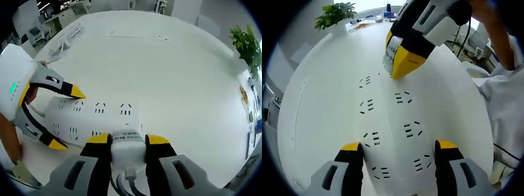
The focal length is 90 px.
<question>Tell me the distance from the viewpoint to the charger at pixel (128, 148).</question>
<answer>Roughly 3.1 inches.</answer>
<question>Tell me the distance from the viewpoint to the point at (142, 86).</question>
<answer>Roughly 8.3 inches.</answer>
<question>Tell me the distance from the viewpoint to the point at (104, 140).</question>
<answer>Roughly 3.4 inches.</answer>
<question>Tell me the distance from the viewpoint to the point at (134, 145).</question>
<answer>Roughly 3.2 inches.</answer>
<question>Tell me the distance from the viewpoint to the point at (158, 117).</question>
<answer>Roughly 7.1 inches.</answer>
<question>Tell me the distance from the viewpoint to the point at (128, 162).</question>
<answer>Roughly 3.0 inches.</answer>
